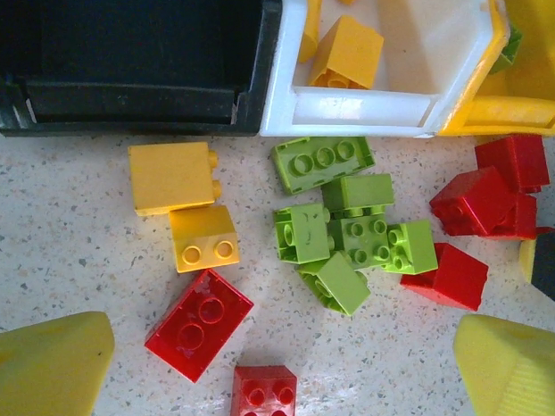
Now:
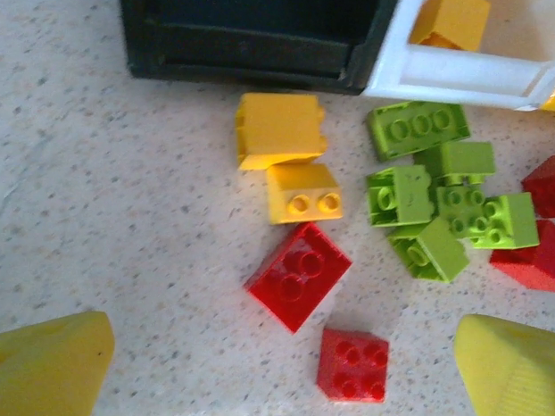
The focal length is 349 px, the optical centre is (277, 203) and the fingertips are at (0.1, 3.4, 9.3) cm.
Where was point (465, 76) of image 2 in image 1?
[359, 112]
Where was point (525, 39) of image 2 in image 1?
[417, 71]
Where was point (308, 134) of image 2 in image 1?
[200, 182]
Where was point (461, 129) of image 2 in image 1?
[366, 158]
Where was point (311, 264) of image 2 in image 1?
[212, 310]
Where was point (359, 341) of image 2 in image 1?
[266, 380]
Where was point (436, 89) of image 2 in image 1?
[332, 126]
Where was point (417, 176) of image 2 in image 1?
[314, 214]
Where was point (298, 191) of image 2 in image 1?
[191, 241]
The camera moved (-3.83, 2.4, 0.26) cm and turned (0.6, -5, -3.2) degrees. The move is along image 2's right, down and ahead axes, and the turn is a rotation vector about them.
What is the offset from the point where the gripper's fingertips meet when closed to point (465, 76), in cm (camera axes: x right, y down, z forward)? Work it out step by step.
Match in image 1: (359, 112)
Lens distortion: small
With the camera's turn undone = (359, 112) rotated by (-0.6, 5, 3.2) degrees = (397, 119)
Shift in x = 397 - 465 = -68 px
Pixels from centre = 397 - 277 = 120 px
Depth = (focal length * move right - pixels from centre * move ahead) / shift = (349 * (-3.83) - 120 * 0.26) / (-68) = (-1336.67 - 31.2) / (-68) = -1367.87 / (-68) = 20.1 cm
Right of the camera ~ 11.0 cm
Down from the camera ~ -7.4 cm
Offset = (right, down, depth) - fingertips = (11.0, -7.4, 20.1) - (0.1, 3.4, 9.3) = (10.9, -10.8, 10.8) cm
Between the fingers? no
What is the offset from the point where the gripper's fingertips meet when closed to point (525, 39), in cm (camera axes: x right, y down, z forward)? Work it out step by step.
Match in image 1: (417, 71)
Lens distortion: small
With the camera's turn undone = (417, 71) rotated by (-0.6, 5, 3.2) degrees = (461, 79)
Shift in x = 461 - 525 = -64 px
Pixels from centre = 461 - 277 = 184 px
Depth = (focal length * move right - pixels from centre * move ahead) / shift = (349 * (-3.83) - 184 * 0.26) / (-64) = (-1336.67 - 47.84) / (-64) = -1384.51 / (-64) = 21.6 cm
Right of the camera ~ 15.5 cm
Down from the camera ~ -10.4 cm
Offset = (right, down, depth) - fingertips = (15.5, -10.4, 21.6) - (0.1, 3.4, 9.3) = (15.4, -13.8, 12.3) cm
Between the fingers? no
